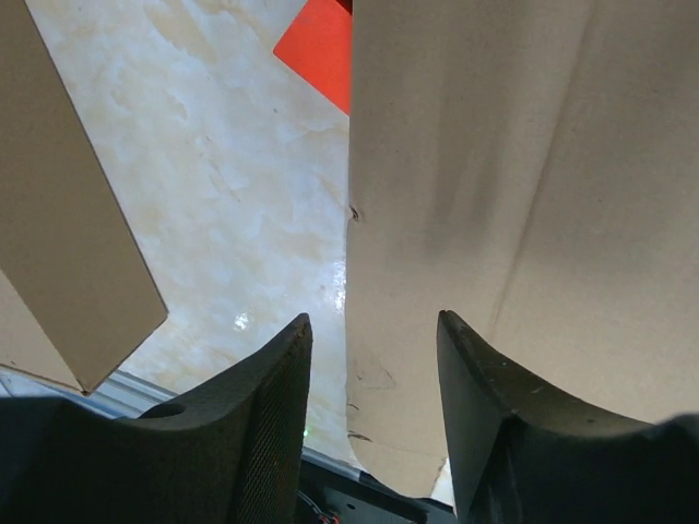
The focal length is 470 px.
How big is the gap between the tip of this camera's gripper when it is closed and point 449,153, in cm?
6.0

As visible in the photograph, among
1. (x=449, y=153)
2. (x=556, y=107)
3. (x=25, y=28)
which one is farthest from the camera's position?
(x=25, y=28)

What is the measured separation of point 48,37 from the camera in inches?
7.55

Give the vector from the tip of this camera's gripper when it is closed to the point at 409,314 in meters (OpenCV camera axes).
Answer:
(0.017, 0.004, 0.055)

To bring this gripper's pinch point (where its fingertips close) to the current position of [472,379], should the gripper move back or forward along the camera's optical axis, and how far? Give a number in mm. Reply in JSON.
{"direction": "back", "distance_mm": 60}

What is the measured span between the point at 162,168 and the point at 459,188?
13.1 cm

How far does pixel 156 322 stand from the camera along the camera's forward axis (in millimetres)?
271

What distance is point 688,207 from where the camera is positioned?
13.2 centimetres

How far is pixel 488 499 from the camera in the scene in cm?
7.1

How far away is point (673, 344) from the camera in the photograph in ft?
0.523

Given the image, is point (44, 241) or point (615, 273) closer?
point (615, 273)

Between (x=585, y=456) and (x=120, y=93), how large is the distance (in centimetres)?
20.8

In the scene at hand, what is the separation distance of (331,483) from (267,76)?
0.262m

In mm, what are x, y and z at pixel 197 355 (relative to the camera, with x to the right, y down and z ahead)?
(-94, 58, 299)

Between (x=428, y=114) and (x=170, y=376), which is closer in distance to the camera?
(x=428, y=114)

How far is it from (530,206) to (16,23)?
0.202 m

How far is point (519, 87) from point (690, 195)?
5.9 centimetres

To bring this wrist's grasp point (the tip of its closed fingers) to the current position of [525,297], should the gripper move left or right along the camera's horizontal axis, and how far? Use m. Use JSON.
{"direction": "right", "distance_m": 0.057}

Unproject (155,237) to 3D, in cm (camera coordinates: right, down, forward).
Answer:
(-9.7, -1.2, 24.2)

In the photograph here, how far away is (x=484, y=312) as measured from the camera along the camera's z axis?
18.6cm

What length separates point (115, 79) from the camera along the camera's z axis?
19.1 cm

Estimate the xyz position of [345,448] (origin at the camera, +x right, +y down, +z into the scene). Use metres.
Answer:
(-0.002, 0.117, 0.296)

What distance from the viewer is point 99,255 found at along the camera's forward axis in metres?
0.231

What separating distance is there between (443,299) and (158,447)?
0.158 metres

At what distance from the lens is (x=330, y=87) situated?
0.156 metres

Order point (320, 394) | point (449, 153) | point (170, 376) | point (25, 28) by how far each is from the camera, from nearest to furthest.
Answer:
point (449, 153)
point (25, 28)
point (320, 394)
point (170, 376)

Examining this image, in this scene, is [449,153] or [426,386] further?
[426,386]
